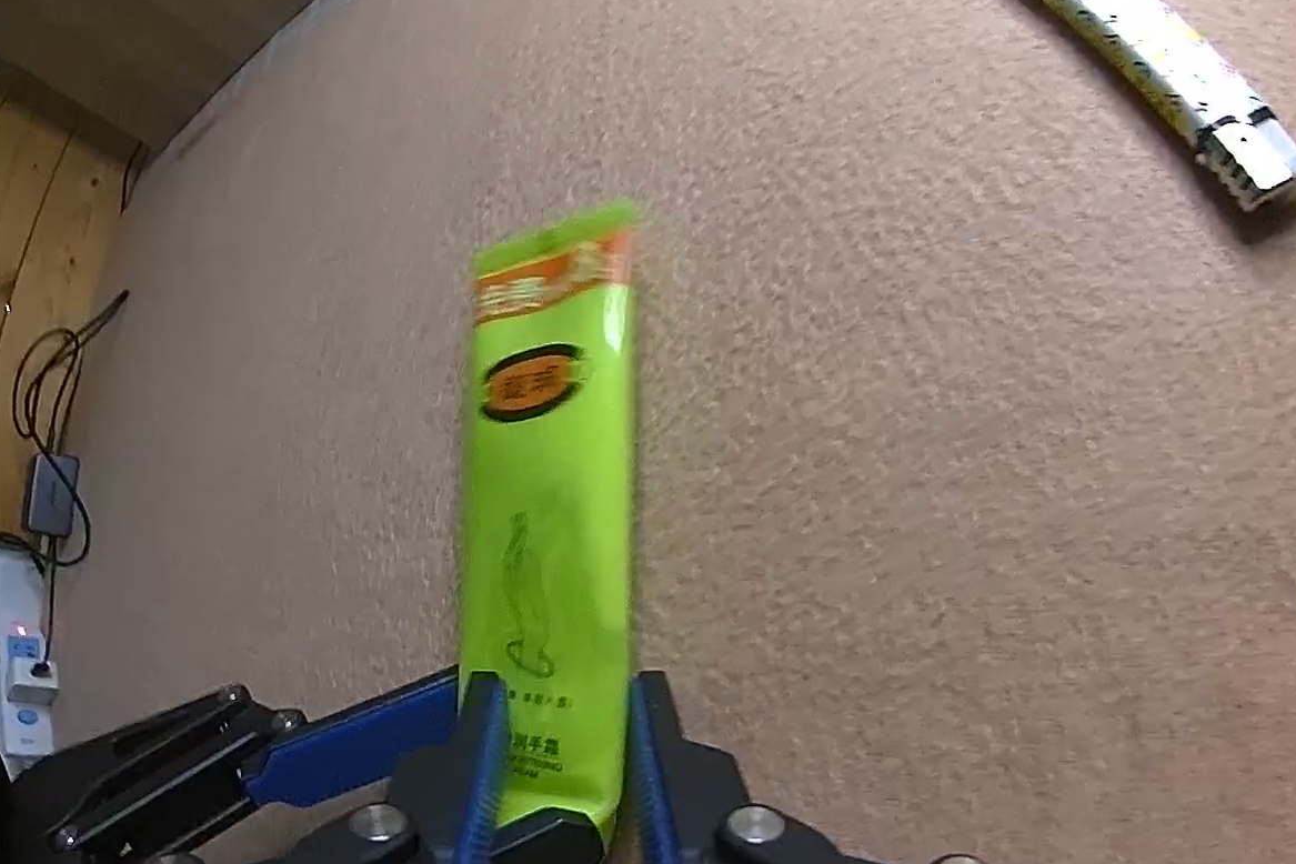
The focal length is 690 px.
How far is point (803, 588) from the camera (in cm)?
11.3
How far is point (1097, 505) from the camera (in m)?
0.083
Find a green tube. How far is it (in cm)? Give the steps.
Position in the image: (551, 380)
Opposite edges: (463, 520), (631, 523)
Size in the image = sqrt((631 - 463)^2 + (523 - 520)^2) = 168 px
Real size ≈ 3.4 cm
Depth = focal length * real size / size in the image = 690 * 3.4 / 168 = 14.0 cm
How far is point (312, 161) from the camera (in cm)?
26.0
